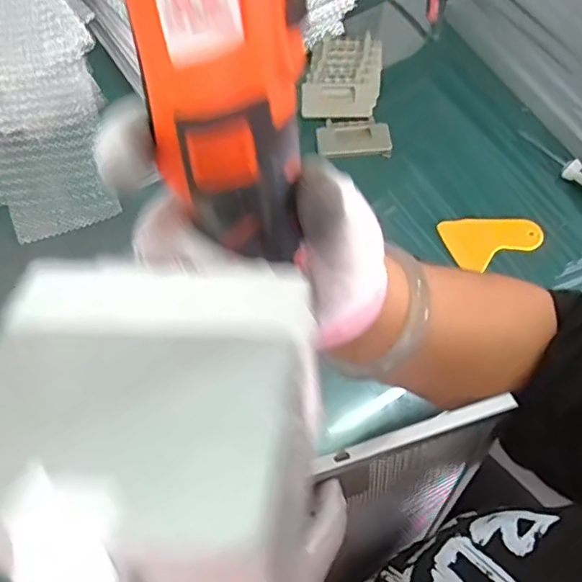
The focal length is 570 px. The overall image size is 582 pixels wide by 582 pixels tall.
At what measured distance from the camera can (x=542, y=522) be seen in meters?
0.27

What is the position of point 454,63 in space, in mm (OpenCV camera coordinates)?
(228, -318, 796)

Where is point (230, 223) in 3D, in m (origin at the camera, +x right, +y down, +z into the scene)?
(-0.018, -0.021, 0.174)

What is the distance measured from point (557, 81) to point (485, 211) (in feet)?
0.77

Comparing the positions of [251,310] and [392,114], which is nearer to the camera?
[251,310]

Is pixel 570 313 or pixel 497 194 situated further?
pixel 497 194

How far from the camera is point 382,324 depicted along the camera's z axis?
0.940 feet

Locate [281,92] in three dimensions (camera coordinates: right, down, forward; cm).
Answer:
(-0.2, -5.0, 14.3)

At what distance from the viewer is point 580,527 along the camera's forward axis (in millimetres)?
257

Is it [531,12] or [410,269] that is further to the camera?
[531,12]

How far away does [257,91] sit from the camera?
0.14 m

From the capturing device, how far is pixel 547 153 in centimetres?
69.5

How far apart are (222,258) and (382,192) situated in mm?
888

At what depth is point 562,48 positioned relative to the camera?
0.62 meters

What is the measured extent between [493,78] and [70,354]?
0.76 metres

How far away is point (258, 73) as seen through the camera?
139mm

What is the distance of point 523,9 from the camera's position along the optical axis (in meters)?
0.64

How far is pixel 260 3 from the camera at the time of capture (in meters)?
0.13

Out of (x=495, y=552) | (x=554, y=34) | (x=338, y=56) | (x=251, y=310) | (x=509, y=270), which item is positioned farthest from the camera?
(x=509, y=270)

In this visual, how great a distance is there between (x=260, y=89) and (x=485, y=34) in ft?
2.20

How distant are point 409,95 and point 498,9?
243 mm

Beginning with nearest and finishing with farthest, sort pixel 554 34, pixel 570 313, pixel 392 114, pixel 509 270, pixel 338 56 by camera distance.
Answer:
pixel 570 313 → pixel 554 34 → pixel 338 56 → pixel 509 270 → pixel 392 114

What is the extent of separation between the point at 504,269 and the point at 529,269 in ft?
0.11
